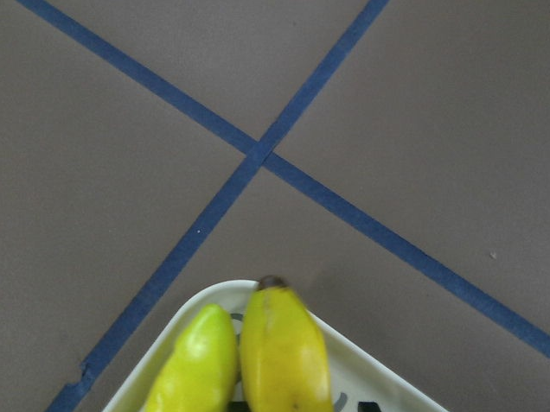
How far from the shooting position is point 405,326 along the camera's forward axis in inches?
7.50

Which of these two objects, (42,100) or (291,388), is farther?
(42,100)

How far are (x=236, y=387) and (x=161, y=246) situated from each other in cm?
7.5

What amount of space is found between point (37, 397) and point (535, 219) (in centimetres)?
25.4

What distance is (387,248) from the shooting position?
20.1 centimetres

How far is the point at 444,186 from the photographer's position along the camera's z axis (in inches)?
8.29

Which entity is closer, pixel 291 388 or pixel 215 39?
pixel 291 388

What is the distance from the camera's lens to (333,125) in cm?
21.8

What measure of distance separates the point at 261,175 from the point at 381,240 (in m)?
0.069

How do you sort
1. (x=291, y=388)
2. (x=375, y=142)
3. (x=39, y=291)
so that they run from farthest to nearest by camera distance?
(x=375, y=142), (x=39, y=291), (x=291, y=388)

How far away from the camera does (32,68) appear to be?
0.222 metres

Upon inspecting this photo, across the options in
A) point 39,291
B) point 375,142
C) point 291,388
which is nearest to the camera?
point 291,388

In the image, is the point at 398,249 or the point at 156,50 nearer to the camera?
the point at 398,249

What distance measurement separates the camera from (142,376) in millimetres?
172

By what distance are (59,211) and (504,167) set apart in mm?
232

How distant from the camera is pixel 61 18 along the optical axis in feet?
0.762

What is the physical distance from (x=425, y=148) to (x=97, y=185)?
0.566ft

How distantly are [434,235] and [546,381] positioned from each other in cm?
8.3

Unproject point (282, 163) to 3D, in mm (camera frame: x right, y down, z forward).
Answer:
(4, -22, 211)

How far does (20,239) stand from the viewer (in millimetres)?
196

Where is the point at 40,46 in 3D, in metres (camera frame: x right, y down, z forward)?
(-0.132, -0.090, 0.226)

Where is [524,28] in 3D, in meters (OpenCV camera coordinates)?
(0.149, -0.106, 0.240)

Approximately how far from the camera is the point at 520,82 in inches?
9.04
